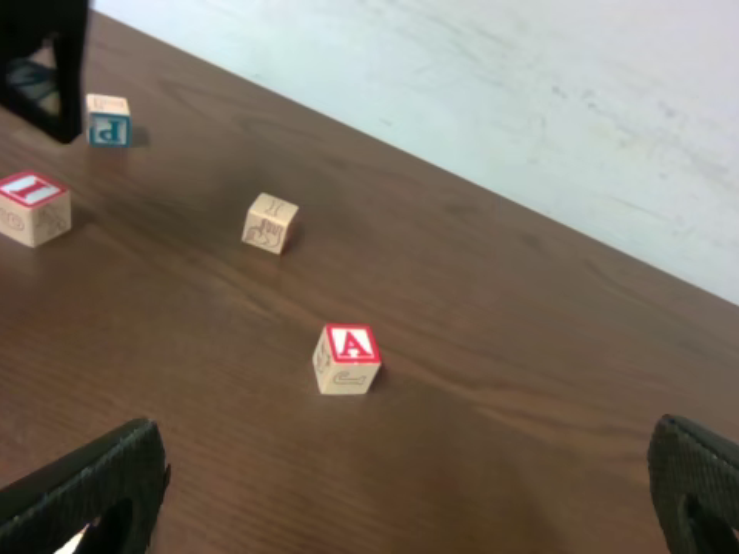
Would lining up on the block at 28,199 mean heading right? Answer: No.
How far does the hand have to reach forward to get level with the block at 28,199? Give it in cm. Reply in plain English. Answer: 20.5 centimetres in the pointing direction.
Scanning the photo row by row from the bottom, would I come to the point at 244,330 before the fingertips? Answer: No.
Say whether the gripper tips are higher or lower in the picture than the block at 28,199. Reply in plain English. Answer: In the picture, the gripper tips appear lower than the block at 28,199.
